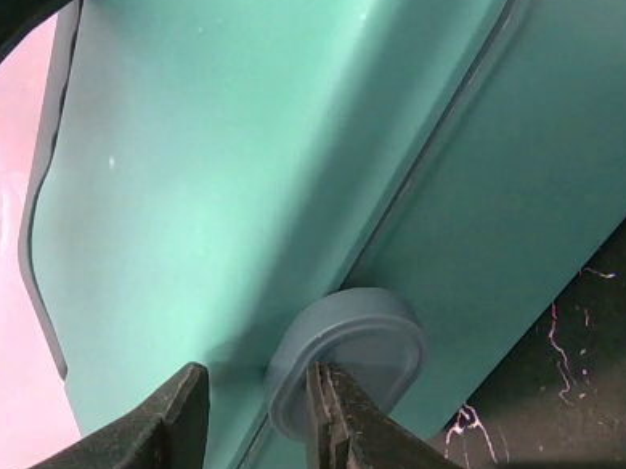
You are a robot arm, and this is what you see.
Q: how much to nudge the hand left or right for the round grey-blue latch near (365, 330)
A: 25 mm to the right
